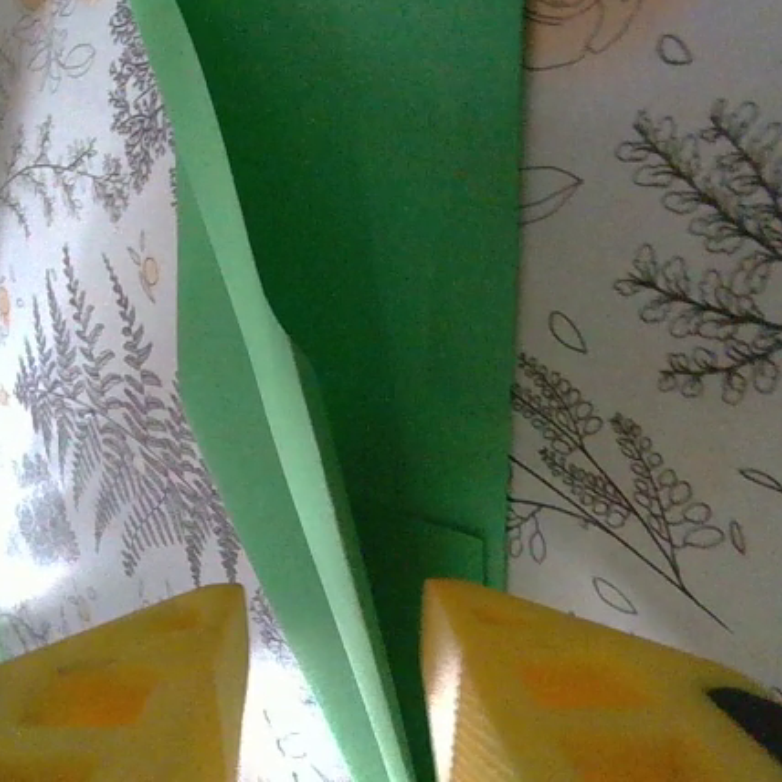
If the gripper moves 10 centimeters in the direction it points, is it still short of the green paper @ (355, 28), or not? no
